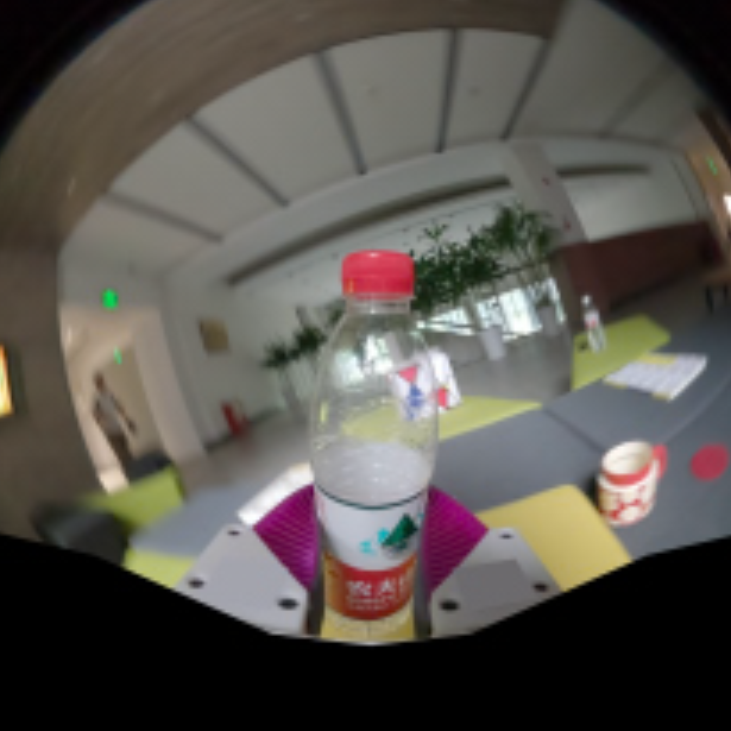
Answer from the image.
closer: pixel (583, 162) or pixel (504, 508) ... Pixel (504, 508).
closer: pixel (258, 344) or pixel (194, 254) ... Pixel (194, 254).
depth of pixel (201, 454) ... 14.1 feet.
